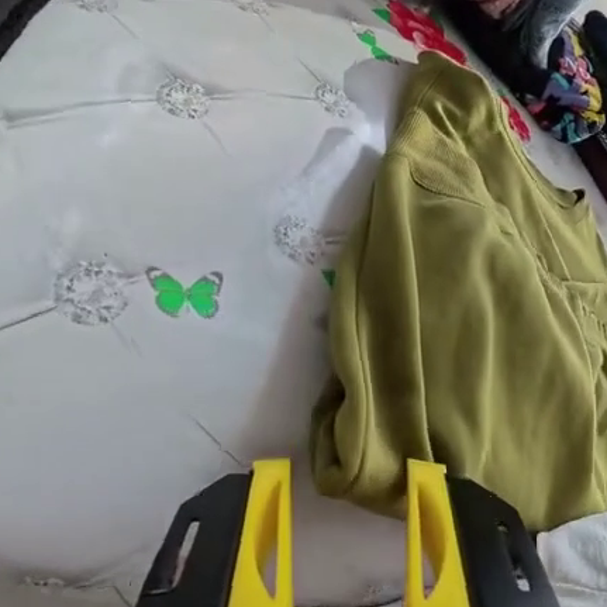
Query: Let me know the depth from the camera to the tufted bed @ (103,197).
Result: 18.9 cm
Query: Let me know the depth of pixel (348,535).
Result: 18.8 cm
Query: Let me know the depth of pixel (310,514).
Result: 18.0 cm
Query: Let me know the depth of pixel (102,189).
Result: 19.0 cm
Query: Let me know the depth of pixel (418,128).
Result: 31.4 cm
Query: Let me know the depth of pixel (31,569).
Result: 12.3 cm
